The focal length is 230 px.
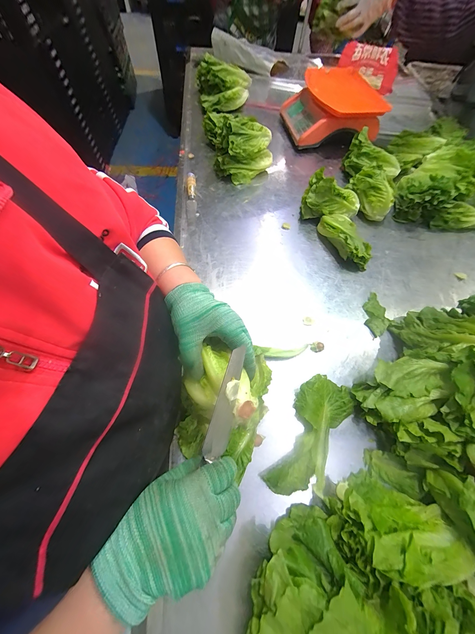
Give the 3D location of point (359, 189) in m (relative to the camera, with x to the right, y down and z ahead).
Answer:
(0.344, -0.359, 0.642)

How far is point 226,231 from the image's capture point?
2.057 feet

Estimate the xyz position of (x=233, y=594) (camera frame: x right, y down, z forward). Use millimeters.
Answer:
(-6, 392, 322)

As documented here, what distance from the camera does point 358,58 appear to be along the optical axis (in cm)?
112.0

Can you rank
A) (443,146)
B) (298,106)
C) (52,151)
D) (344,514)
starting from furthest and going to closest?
(298,106), (443,146), (344,514), (52,151)

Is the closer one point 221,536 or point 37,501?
point 37,501

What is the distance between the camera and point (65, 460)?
161mm

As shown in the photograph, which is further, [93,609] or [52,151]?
[52,151]

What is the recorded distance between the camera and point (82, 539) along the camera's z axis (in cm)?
16.4

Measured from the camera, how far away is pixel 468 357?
1.145 feet

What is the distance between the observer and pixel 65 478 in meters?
0.16

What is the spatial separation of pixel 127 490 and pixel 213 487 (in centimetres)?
7.6

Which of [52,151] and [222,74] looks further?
[222,74]

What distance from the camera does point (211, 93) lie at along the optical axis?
883 mm

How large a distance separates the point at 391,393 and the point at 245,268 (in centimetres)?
39.2

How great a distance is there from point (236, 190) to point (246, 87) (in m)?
0.54

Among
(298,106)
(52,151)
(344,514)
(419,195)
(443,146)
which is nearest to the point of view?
(52,151)

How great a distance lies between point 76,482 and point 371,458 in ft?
1.43

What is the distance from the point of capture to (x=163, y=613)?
0.30m

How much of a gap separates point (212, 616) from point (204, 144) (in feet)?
3.82

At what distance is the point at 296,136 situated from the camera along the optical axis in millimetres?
823

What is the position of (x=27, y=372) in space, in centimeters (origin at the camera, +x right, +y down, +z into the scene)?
(-14.7, 3.9, 15.9)

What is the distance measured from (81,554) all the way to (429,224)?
954mm
